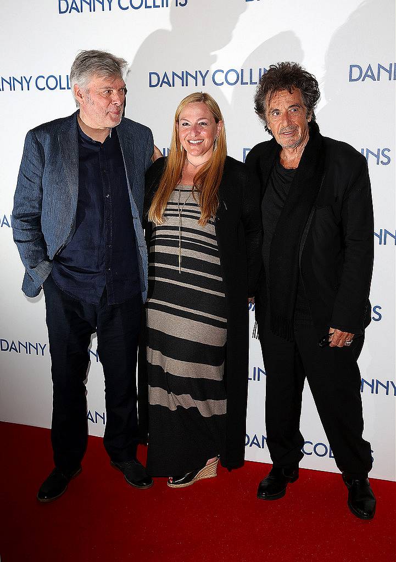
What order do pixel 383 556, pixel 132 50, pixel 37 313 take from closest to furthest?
pixel 383 556
pixel 132 50
pixel 37 313

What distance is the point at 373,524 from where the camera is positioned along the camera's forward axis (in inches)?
85.6

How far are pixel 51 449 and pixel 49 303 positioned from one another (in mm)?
993

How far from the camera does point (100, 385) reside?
9.36 ft

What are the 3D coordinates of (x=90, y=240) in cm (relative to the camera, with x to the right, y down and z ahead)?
(-46, -17, 212)

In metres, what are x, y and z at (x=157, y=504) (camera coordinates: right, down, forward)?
(-0.18, 1.03, 2.30)

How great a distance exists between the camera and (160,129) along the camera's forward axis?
8.21 feet

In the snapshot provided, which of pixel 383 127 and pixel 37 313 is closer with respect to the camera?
pixel 383 127

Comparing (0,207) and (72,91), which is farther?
(0,207)

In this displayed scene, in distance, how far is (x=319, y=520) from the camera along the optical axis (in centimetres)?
221

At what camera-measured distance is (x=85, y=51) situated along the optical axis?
6.88 ft

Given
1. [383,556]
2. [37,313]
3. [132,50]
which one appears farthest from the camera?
[37,313]

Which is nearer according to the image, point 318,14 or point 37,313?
point 318,14

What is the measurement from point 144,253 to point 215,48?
1.03 m

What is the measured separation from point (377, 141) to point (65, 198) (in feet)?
4.58

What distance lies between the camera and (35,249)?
218 centimetres

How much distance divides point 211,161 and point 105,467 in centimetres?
164

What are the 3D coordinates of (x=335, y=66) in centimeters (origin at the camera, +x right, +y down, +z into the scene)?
(61, -95, 221)

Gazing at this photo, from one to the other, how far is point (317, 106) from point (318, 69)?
16cm

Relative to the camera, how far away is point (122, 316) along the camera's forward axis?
224 centimetres

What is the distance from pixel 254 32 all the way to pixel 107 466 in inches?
88.3

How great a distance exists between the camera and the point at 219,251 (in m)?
2.11

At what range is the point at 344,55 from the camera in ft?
7.20
